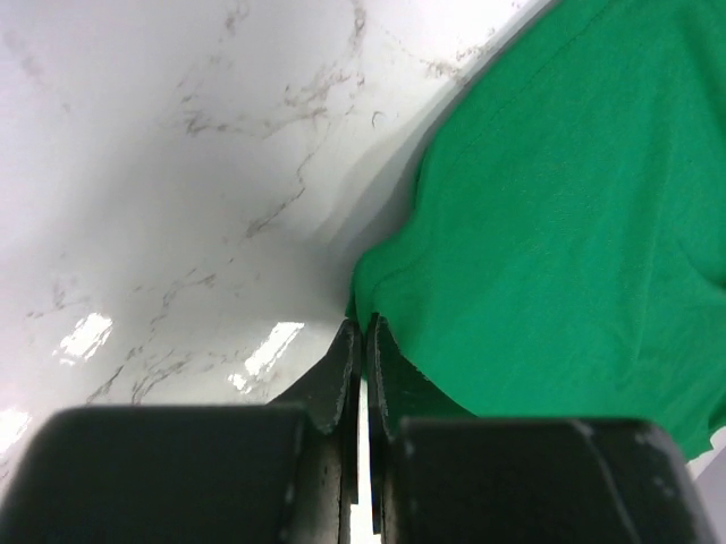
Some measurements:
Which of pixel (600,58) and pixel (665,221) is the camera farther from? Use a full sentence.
Checking pixel (600,58) against pixel (665,221), the farther from the camera turns out to be pixel (665,221).
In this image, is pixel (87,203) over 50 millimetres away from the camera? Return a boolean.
True
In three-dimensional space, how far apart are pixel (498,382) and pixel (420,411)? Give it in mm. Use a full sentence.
A string stretched from pixel (498,382) to pixel (420,411) would measure 166 millimetres.
